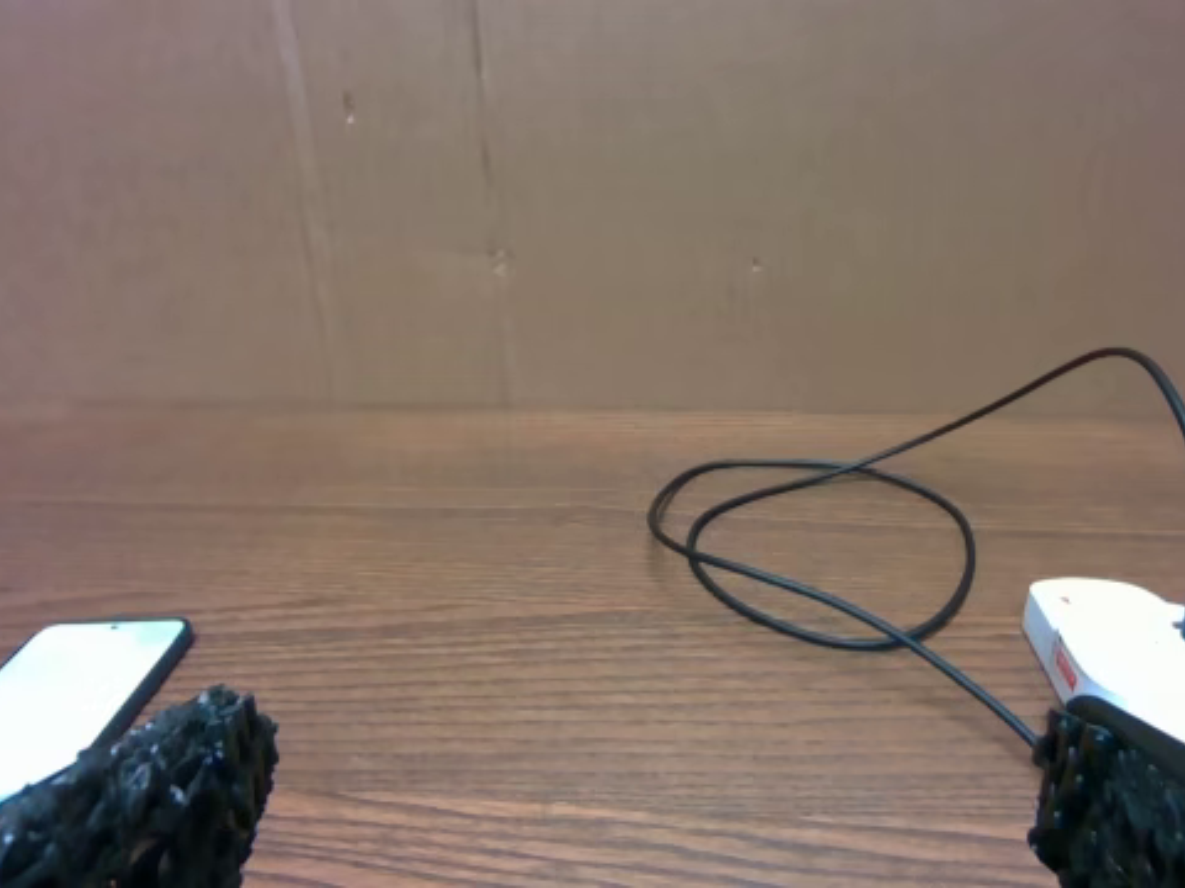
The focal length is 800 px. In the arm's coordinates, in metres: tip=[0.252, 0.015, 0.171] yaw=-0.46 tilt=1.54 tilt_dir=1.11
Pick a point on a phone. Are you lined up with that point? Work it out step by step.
Phone: pixel (72, 686)
Where the gripper would land if it went straight down: below the picture
Offset right in the picture ≈ -0.268 m
Offset up in the picture ≈ 0.196 m
Picture right, in the arm's axes = (cos(yaw), sin(yaw)) = (cos(-0.46), sin(-0.46)) = (0.896, -0.444)
Picture up, in the arm's axes = (-sin(yaw), cos(yaw)) = (0.444, 0.896)
Move = offset right * picture right + offset up * picture up = -0.268 * (0.896, -0.444) + 0.196 * (0.444, 0.896) = (-0.153, 0.295) m
Goal = tip + move = (0.252, 0.015) + (-0.153, 0.295) = (0.099, 0.310) m
Length of the move = sqrt((-0.153)^2 + 0.295^2) = 0.332 m
Lined up (within 0.02 m)? 0.332 >= 0.02, so no
